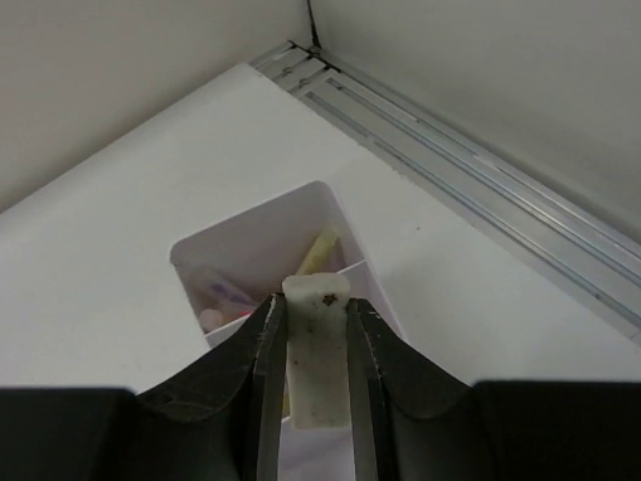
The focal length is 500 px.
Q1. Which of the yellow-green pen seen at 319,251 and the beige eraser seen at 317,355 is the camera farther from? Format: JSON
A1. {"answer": "yellow-green pen"}

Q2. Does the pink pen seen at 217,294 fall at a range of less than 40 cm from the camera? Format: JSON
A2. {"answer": true}

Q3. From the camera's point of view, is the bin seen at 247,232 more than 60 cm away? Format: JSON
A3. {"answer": false}

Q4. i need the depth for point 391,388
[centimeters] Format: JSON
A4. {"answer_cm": 7.9}

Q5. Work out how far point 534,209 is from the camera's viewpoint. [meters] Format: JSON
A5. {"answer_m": 0.431}

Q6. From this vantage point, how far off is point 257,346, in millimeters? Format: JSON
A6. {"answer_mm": 103}

